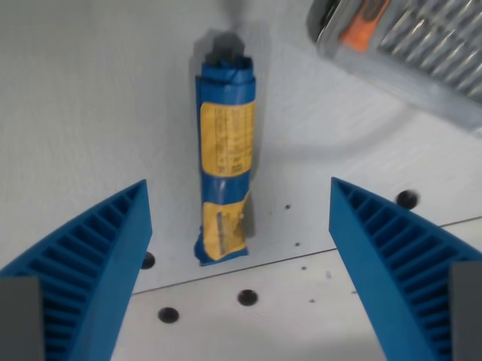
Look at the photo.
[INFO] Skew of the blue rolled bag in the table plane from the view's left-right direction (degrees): 88°
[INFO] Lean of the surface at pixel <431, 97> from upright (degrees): 85°
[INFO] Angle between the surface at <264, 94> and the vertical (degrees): 90°
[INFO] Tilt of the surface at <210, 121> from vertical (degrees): 51°
